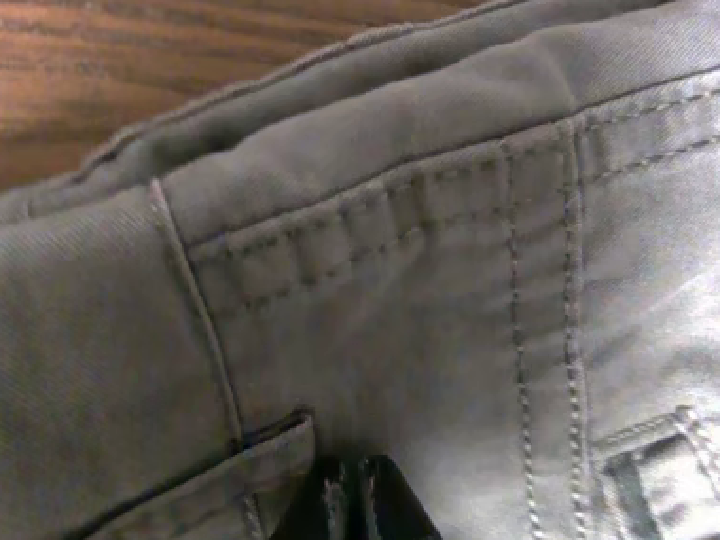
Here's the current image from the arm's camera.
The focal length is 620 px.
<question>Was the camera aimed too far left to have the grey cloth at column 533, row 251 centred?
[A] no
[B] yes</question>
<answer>B</answer>
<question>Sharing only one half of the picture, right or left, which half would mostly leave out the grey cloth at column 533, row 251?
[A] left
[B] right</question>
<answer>A</answer>
